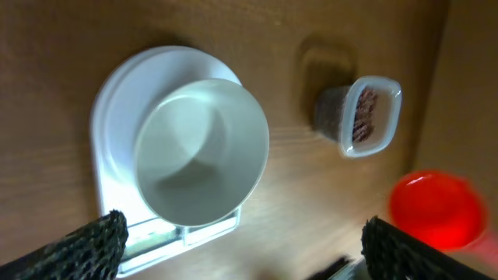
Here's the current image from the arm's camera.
Would the part of the white scale at (165, 67) be in the half of this photo touching the neighbouring image if the neighbour went on the left? yes
Going by the picture, should the white scale at (165, 67) be shifted right or left to make it less off-centre? right
